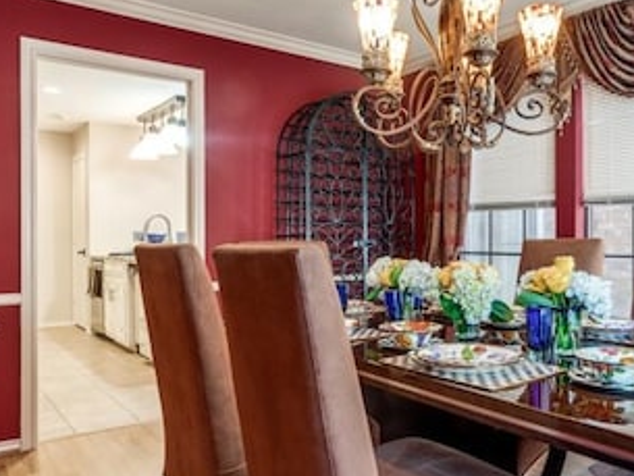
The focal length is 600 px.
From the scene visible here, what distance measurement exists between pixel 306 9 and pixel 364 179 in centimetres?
122

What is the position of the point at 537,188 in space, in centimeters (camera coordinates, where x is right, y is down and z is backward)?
(145, -33, -373)

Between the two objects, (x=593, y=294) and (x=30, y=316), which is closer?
(x=593, y=294)

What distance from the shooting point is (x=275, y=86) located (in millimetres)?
4229

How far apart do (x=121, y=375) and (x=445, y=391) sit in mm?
4091

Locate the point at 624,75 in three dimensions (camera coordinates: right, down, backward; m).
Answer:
(1.65, -0.87, -2.99)

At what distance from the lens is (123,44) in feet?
12.1

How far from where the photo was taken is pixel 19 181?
339 cm

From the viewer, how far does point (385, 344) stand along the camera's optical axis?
5.98ft

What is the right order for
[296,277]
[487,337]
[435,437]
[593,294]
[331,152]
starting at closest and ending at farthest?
1. [296,277]
2. [593,294]
3. [487,337]
4. [435,437]
5. [331,152]

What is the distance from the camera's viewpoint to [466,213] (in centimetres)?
413

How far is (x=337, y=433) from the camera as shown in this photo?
3.66 ft

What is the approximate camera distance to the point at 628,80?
2.97 m

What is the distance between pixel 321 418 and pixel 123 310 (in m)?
5.08

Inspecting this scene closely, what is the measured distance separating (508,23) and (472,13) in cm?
209

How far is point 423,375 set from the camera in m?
1.47

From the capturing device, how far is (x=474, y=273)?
73.7 inches

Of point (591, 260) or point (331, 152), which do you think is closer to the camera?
point (591, 260)

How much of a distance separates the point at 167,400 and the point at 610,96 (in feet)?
9.20

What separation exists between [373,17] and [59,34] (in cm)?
214

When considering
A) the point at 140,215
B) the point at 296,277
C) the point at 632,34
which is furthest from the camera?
the point at 140,215

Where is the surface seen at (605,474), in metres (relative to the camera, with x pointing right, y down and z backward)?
(0.94, 0.77, -1.83)

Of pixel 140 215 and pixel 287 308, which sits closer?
pixel 287 308
